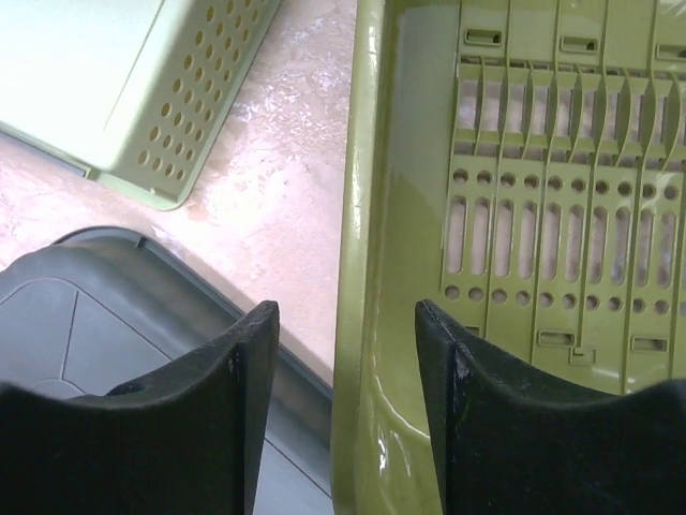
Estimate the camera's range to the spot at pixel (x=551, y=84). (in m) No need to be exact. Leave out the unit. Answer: 0.28
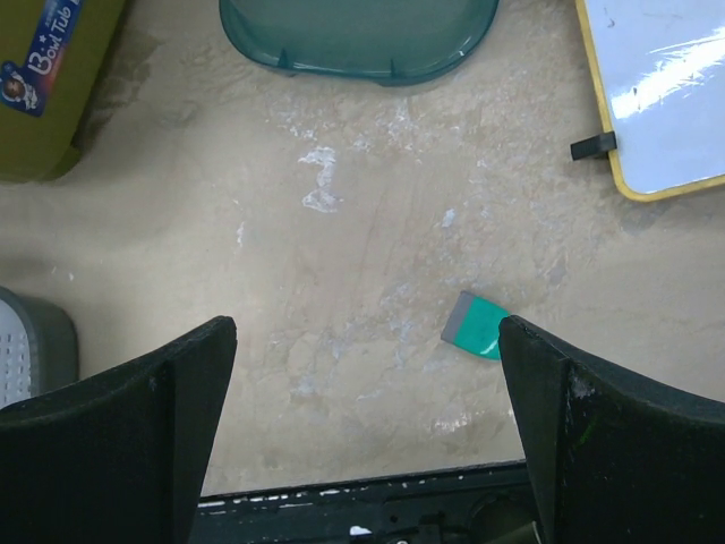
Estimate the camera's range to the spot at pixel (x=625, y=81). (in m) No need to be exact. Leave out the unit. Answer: 0.31
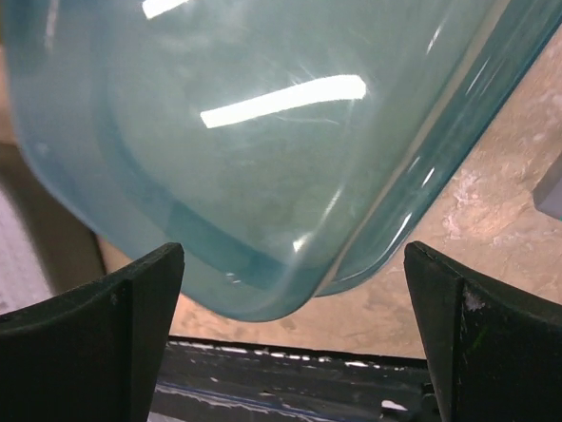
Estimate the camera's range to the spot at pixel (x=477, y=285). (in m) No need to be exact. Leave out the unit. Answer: 0.09
